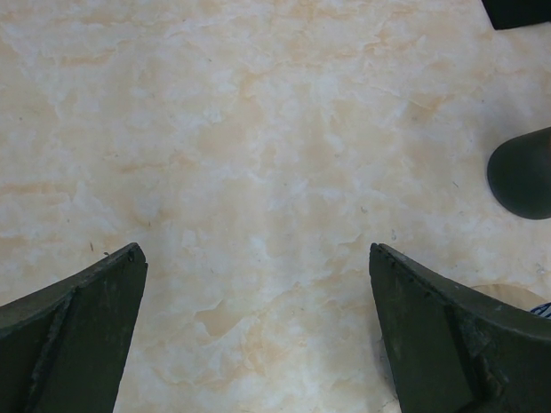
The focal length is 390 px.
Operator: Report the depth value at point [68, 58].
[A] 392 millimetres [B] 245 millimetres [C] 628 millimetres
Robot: [A]
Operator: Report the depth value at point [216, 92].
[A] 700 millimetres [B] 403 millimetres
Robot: [B]
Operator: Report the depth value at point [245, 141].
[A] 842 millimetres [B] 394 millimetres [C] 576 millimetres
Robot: [B]
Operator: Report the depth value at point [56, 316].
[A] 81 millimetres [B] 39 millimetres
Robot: [A]
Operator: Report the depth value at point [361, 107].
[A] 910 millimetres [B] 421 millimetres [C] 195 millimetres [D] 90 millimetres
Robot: [B]
